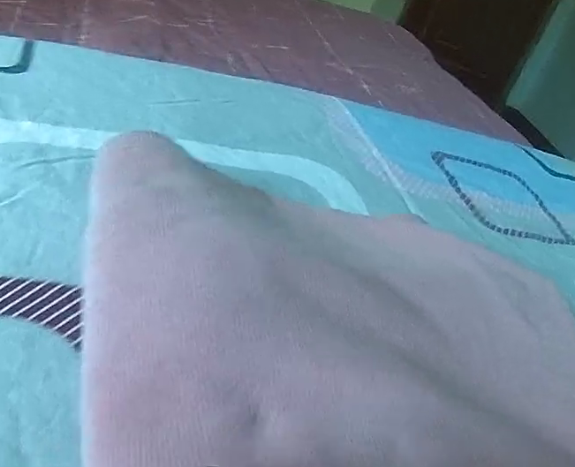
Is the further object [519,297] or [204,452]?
[519,297]

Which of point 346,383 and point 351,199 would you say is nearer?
point 346,383

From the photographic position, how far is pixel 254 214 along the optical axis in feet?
0.94

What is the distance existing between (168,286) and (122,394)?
1.87 inches

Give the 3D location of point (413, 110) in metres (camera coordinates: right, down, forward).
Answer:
(0.248, -0.249, 1.286)

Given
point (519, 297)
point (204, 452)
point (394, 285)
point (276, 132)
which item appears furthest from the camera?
point (276, 132)

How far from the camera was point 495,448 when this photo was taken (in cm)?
20.9

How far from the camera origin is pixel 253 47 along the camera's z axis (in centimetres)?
134.3

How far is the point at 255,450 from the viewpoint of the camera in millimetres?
175

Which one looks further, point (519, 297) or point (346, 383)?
point (519, 297)

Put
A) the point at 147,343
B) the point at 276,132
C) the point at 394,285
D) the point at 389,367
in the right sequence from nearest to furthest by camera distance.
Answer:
the point at 147,343
the point at 389,367
the point at 394,285
the point at 276,132

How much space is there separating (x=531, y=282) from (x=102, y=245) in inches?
8.85

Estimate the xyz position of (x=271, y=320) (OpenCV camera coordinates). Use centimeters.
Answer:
(-0.5, 2.9, 22.2)

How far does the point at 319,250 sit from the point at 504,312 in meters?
0.10

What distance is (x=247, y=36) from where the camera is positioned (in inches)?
55.22

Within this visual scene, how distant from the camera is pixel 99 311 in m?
0.21

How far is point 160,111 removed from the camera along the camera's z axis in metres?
0.42

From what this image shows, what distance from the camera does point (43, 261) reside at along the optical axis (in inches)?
10.62

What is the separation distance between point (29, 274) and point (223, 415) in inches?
4.91

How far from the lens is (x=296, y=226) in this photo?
0.977ft

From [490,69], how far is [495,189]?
3172mm

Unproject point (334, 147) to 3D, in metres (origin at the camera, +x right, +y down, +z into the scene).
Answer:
(0.032, -0.061, 0.462)

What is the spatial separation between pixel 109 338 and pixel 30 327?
0.185 ft
